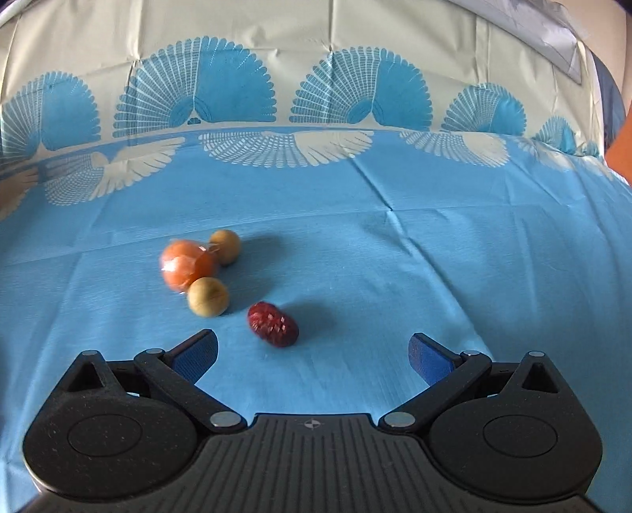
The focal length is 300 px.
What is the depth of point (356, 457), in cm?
4.6
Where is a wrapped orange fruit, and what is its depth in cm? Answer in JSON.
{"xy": [187, 265], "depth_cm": 18.1}
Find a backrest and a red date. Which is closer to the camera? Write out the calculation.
Backrest: at (316, 51), depth ≈ 38.9 cm
Red date: at (272, 324), depth ≈ 16.4 cm
Compare the depths: 16.4 < 38.9
Closer: red date
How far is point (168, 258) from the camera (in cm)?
18.4
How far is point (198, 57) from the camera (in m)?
0.351
